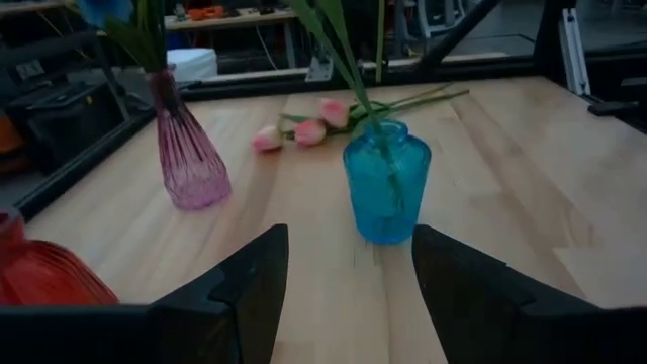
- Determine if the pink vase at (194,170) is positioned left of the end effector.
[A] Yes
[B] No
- A
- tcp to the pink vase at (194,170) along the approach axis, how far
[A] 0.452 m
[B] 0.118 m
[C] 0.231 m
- C
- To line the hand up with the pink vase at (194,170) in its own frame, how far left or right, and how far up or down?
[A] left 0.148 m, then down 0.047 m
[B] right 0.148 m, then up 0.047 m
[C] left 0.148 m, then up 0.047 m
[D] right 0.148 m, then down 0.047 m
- A
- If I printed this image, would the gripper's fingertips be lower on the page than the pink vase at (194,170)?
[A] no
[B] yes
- B
